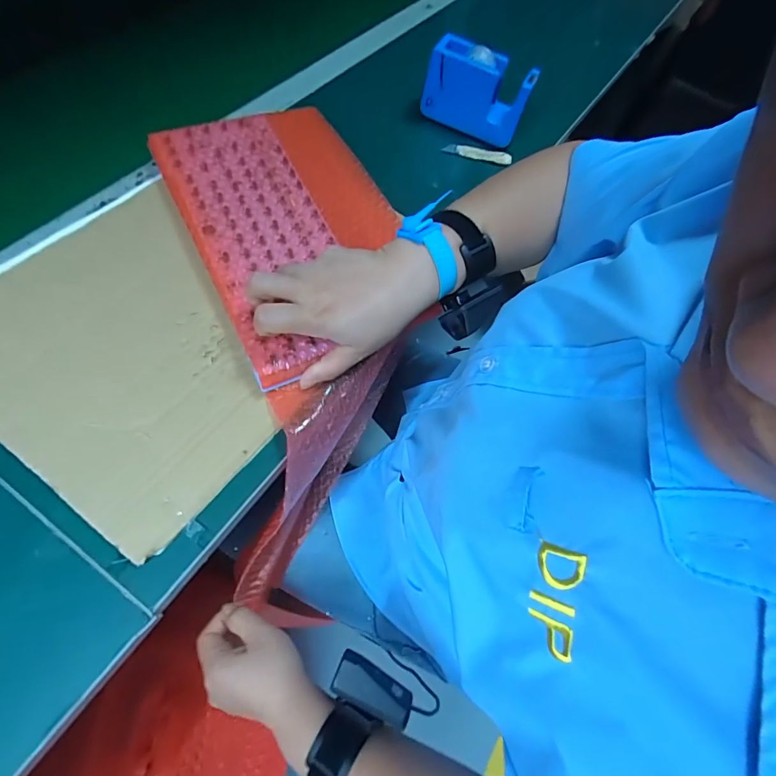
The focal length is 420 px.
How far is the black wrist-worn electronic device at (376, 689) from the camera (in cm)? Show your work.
Edges: (336, 669), (409, 716)
Real span across the line of sight: about 7.4 cm
Span in the image = sqrt((409 - 336)^2 + (716 - 669)^2) = 87 px
Depth = focal length * real span / span in the image = 420 * 7.4 / 87 = 35.7 cm
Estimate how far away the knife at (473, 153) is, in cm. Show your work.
Edges: (443, 148), (512, 160)
Real span across the line of sight: about 9.1 cm
Span in the image = sqrt((512 - 443)^2 + (160 - 148)^2) = 70 px
Depth = focal length * real span / span in the image = 420 * 9.1 / 70 = 54.6 cm
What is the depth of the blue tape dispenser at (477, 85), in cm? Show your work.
Edges: (428, 66), (524, 108)
Real span across the line of sight: about 13.4 cm
Span in the image = sqrt((524 - 428)^2 + (108 - 66)^2) = 105 px
Depth = focal length * real span / span in the image = 420 * 13.4 / 105 = 53.6 cm
